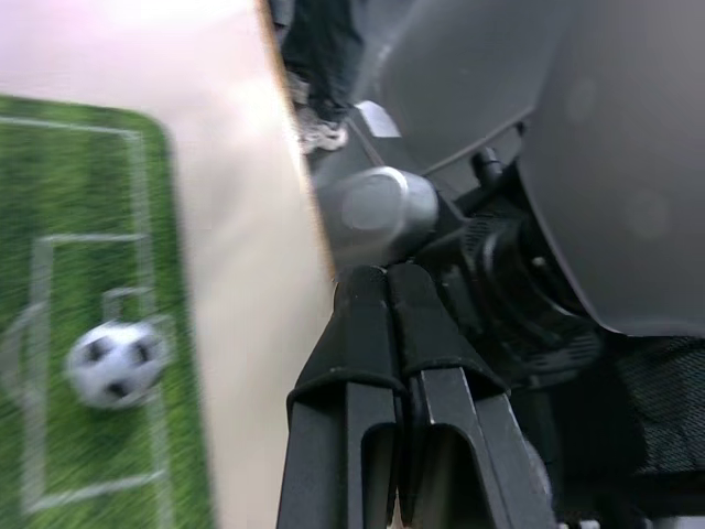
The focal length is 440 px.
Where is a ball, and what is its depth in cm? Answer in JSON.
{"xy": [116, 363], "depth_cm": 10.9}
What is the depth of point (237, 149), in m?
0.187
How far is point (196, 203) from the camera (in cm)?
16.6
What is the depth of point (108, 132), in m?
0.164
